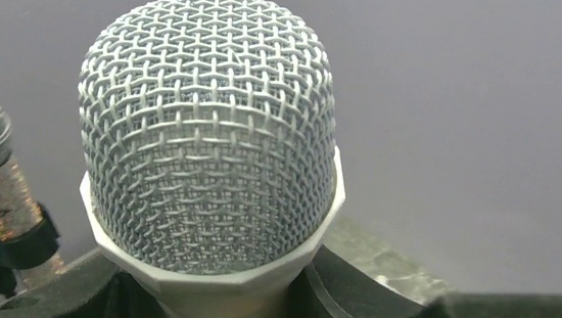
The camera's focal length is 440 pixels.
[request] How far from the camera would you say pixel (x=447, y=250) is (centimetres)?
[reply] 78.0
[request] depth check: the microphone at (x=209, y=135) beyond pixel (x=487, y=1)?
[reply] no
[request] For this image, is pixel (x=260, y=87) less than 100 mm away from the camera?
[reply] yes
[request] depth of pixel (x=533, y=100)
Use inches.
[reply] 23.5
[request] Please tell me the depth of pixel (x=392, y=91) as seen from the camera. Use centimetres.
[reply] 72.7
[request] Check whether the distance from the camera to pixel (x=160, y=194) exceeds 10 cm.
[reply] no
